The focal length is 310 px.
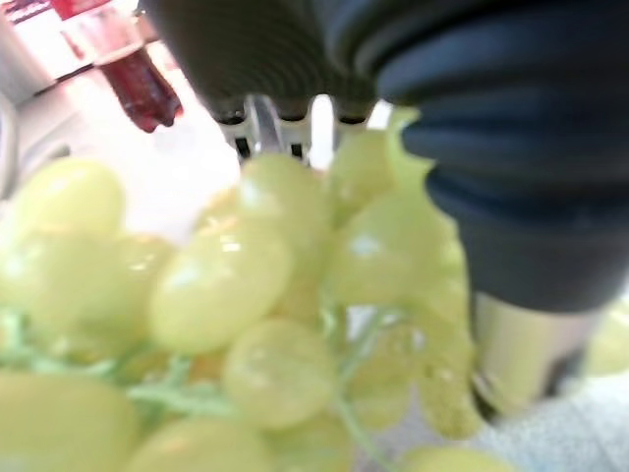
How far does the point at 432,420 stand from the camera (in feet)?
0.32

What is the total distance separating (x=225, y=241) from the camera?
0.08 meters

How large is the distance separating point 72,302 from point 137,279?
0.01 m

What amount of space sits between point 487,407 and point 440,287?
0.114ft

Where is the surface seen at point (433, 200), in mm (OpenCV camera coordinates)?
(23, -11, 61)

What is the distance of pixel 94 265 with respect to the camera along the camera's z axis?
81mm

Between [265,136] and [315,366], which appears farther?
[265,136]

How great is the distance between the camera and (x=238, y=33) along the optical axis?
68mm

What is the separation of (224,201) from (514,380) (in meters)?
0.11

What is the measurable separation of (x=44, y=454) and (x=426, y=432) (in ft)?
0.32

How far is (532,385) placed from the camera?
0.07m

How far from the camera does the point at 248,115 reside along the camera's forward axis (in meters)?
0.11

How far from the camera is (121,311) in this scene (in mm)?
82

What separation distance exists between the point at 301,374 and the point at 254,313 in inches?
0.81

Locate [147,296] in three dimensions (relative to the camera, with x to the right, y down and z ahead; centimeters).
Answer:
(-4.8, 1.2, 8.4)

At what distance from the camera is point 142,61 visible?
0.956 feet

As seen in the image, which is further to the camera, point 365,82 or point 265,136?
point 265,136

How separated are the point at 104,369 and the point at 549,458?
13.6 cm

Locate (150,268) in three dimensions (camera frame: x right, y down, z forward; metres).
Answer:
(-0.048, 0.004, 0.087)

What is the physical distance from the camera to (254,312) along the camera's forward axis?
8.2 centimetres

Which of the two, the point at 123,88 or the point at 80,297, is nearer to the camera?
the point at 80,297
